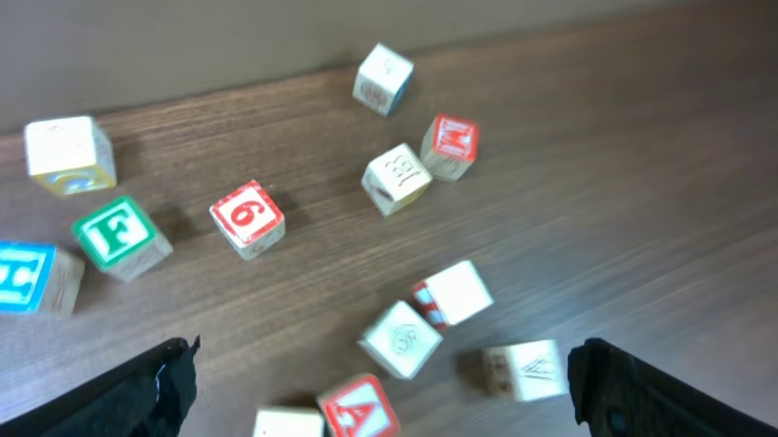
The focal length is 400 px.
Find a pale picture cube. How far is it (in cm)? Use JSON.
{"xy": [71, 168], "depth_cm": 20.6}
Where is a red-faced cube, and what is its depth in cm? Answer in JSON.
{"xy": [450, 145], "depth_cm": 26.4}
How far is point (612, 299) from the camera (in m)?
0.286
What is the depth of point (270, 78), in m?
0.287
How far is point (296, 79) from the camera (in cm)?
29.1
